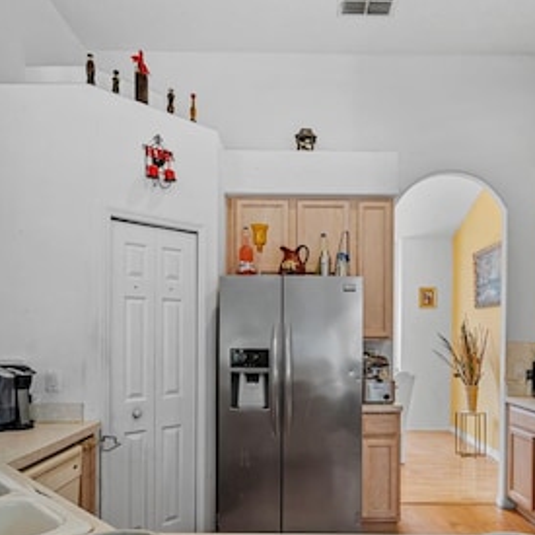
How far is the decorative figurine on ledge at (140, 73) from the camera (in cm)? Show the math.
Edge pixels: (139, 50), (142, 103)
Physical size ≈ 32.3 cm
Apparent size = √((142 − 139)² + (103 − 50)²) = 53 px
Focal length ≈ 530 px
Depth = focal length × physical size ÷ apparent size = 530 × 32.3 ÷ 53 = 323.0 cm
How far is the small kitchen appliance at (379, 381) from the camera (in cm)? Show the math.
Edge pixels: (379, 354), (379, 404)
Physical size ≈ 35.0 cm
Apparent size = 404 − 354 = 50 px
Depth = focal length × physical size ÷ apparent size = 530 × 35.0 ÷ 50 = 371.0 cm
